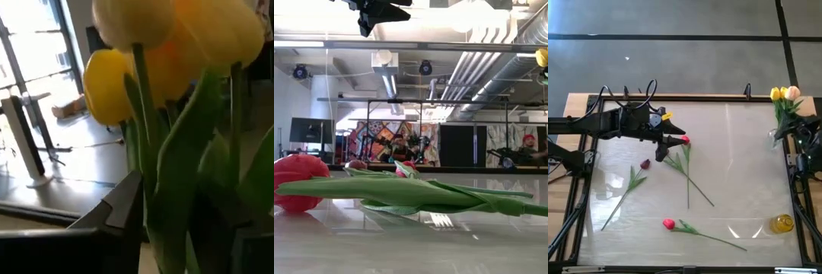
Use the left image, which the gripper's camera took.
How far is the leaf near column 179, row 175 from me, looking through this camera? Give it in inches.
3.2 inches.
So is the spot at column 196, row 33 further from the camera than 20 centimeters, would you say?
No.
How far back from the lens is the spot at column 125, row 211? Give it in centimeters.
6.7 centimeters.
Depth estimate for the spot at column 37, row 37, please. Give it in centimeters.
485.5 centimeters.
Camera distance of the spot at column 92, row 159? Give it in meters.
2.986 meters.
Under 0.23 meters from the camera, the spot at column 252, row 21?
Yes.
